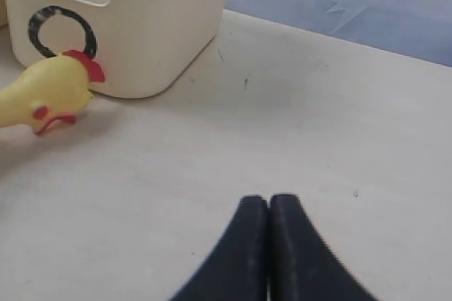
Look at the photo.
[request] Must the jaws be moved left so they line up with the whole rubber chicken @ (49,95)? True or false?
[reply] True
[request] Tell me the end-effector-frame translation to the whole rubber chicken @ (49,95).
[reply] Left 6.4 inches, down 2.3 inches and forward 10.1 inches
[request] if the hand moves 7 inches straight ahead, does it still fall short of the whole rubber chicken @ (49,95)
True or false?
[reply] True
